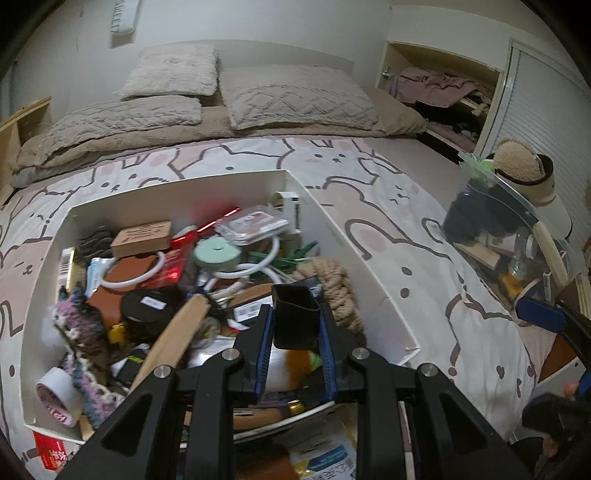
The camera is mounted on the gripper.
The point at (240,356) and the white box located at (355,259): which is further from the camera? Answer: The white box located at (355,259), by depth.
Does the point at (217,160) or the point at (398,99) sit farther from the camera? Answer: The point at (398,99) is deeper.
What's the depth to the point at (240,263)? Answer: The camera is 8.6 in from the point at (240,263).
